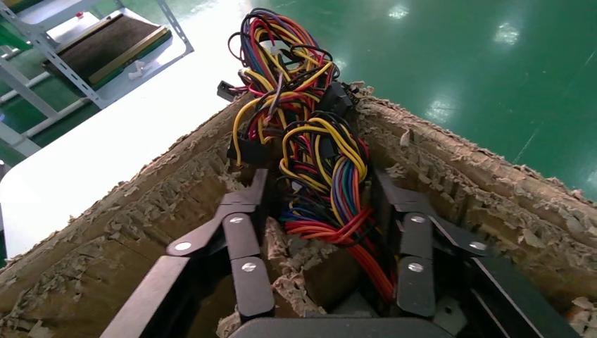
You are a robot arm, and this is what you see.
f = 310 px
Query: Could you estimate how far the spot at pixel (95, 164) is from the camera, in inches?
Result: 26.2 inches
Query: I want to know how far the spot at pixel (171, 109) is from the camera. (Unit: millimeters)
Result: 710 millimeters
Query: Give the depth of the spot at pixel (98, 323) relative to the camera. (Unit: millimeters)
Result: 208 millimeters
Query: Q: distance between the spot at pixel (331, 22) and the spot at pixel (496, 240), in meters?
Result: 2.089 meters
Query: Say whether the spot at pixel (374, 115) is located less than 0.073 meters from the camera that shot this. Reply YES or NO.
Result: NO
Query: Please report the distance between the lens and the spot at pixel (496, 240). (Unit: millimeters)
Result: 155 millimeters
